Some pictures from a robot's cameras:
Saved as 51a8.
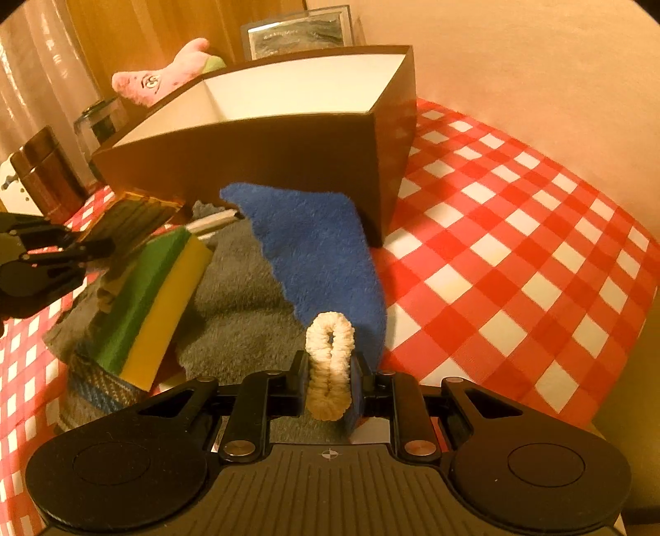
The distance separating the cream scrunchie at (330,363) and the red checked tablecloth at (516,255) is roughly 18.4 centimeters.
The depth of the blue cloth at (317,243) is 19.2 centimeters.
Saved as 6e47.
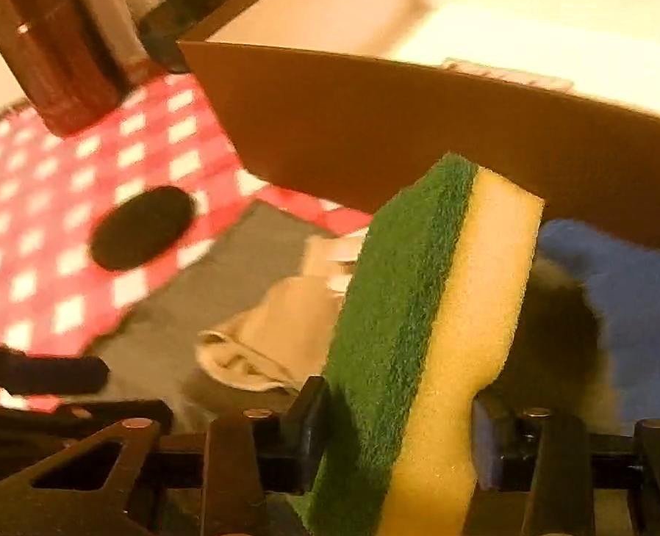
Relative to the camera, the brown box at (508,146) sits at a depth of 21.5 centimeters.
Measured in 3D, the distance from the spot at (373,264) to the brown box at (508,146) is 10.3 centimeters.
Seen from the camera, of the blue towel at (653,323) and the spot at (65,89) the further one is the spot at (65,89).
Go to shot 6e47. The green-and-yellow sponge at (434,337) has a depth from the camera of 11.5 centimeters.
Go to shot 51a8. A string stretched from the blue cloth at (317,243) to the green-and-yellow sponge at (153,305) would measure 11.3 centimeters.
